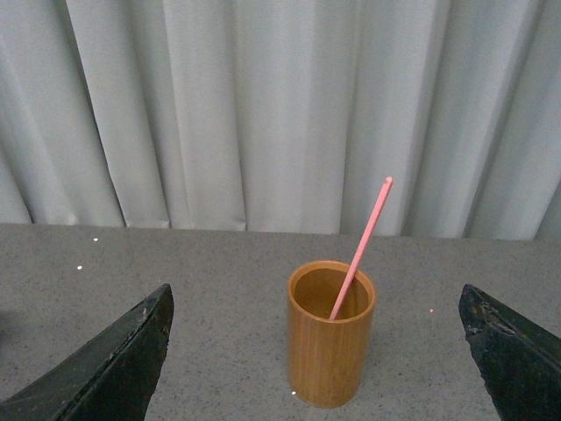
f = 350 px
How far ahead of your fingertips is the holder at x=330, y=351, counting only the way the gripper faces? Answer in cm. Roughly is fine.
=> 13cm.
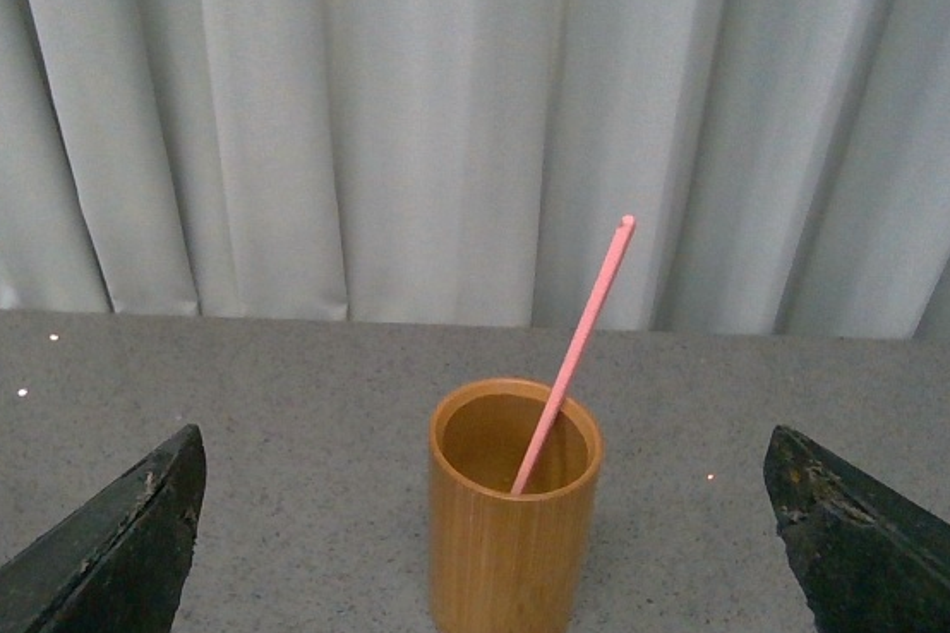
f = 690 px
How far ahead of your fingertips is the holder at x=517, y=558, counting only the way the gripper faces? Answer in cm. Roughly is fine.
=> 13cm.
